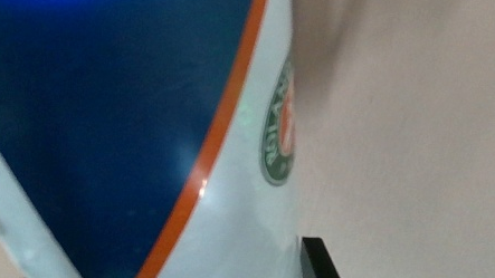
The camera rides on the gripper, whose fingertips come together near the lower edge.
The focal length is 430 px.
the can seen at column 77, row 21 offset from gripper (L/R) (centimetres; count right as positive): -1.2
